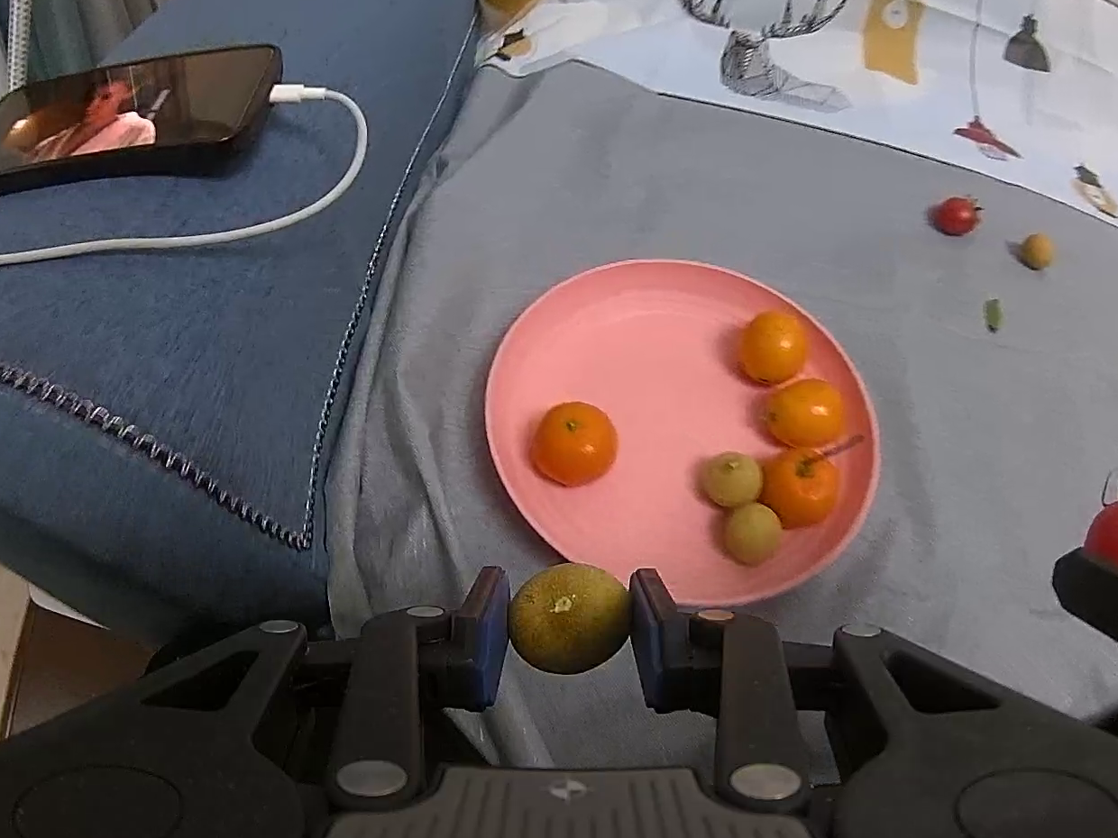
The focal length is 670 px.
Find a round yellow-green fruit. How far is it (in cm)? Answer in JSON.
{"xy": [571, 617], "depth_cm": 12.8}
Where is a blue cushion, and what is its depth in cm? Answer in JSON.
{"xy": [231, 288], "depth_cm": 21.7}
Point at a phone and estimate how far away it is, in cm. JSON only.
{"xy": [118, 117], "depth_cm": 20.7}
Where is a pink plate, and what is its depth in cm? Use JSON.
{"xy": [646, 324], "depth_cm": 36.7}
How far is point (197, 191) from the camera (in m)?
0.21
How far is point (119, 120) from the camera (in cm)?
20.6
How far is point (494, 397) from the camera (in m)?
0.32
